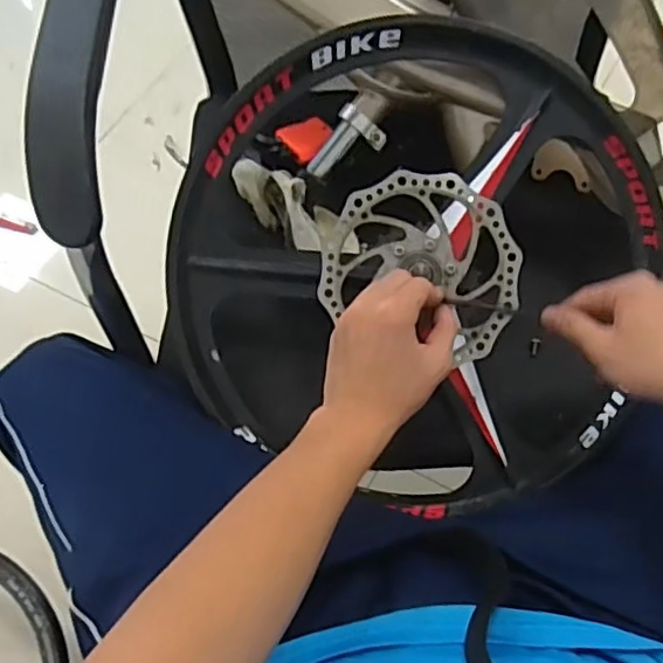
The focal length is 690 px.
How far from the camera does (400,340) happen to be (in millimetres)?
460

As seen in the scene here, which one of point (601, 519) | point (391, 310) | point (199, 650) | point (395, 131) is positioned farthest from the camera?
point (395, 131)

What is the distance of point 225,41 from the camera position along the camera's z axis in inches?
31.84

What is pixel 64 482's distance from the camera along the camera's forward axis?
0.530 m

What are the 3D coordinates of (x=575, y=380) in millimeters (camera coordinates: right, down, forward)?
(214, 43, 580)

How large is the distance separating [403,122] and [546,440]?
37.3 cm

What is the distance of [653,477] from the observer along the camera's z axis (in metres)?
0.519

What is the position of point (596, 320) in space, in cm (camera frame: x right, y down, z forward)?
(18.9, -0.7, 47.5)

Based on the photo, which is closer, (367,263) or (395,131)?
(367,263)

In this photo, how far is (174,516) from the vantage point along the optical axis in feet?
1.584

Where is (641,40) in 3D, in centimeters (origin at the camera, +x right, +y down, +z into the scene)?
(26.5, -24.5, 59.9)

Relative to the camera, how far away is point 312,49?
1.948 feet

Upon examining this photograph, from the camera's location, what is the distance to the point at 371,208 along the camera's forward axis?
0.545m

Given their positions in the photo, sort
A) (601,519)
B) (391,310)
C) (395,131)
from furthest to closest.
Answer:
(395,131) → (601,519) → (391,310)

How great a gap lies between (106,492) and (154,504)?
0.042m

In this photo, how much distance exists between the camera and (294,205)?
24.09 inches

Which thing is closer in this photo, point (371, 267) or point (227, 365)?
point (371, 267)

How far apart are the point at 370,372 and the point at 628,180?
0.285 meters

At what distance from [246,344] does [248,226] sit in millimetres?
131

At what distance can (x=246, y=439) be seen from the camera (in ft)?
1.934

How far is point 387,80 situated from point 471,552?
0.430 m

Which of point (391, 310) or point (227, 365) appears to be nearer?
point (391, 310)

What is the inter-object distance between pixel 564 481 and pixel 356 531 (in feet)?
0.619
